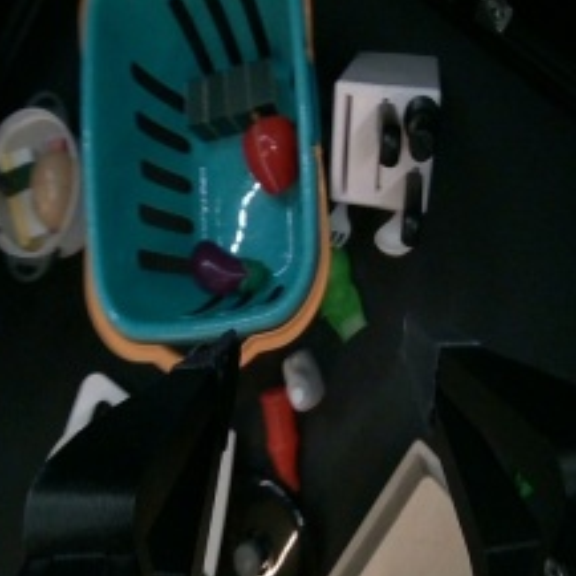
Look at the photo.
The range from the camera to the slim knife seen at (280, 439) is 15 inches.
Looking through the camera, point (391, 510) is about 15 inches away.
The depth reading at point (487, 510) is 4 inches.
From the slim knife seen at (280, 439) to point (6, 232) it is 13 inches.
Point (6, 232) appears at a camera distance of 17 inches.
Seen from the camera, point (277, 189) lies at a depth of 15 inches.
